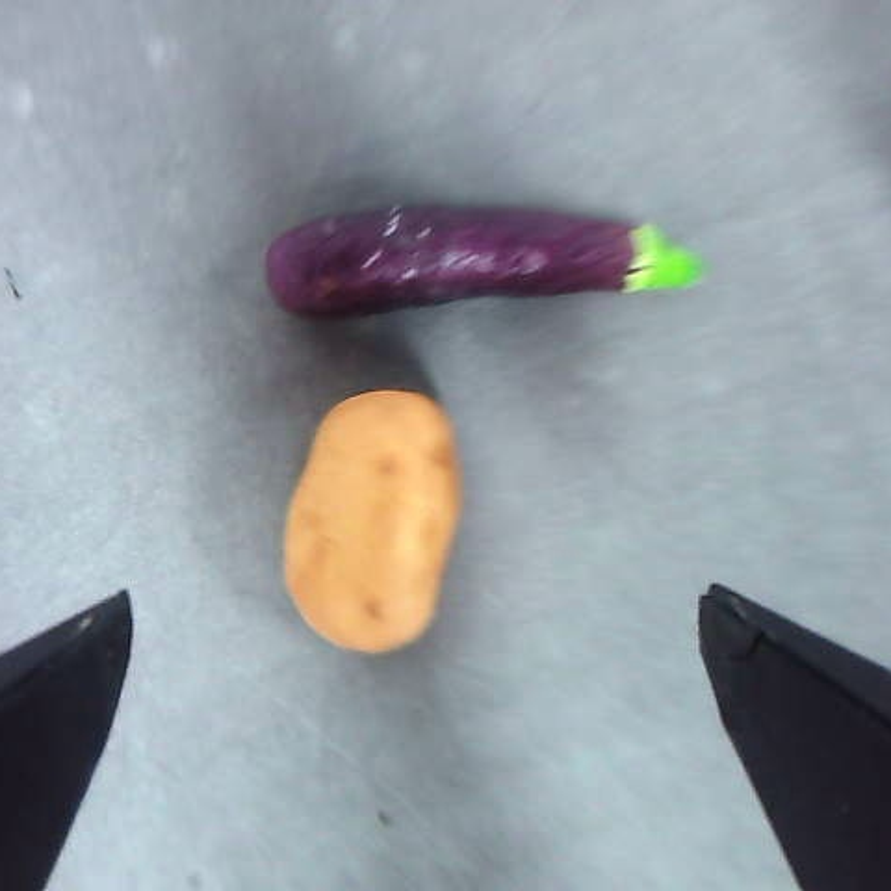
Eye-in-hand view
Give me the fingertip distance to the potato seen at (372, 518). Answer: 14.9 centimeters
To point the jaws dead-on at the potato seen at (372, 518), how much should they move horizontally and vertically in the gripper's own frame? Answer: left: 1.5 centimeters, down: 4.9 centimeters
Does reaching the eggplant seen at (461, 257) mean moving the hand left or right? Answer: right
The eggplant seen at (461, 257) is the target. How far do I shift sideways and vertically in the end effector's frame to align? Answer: right: 1.6 centimeters, up: 2.8 centimeters
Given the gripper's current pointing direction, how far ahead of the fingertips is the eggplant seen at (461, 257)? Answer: 20.7 centimeters
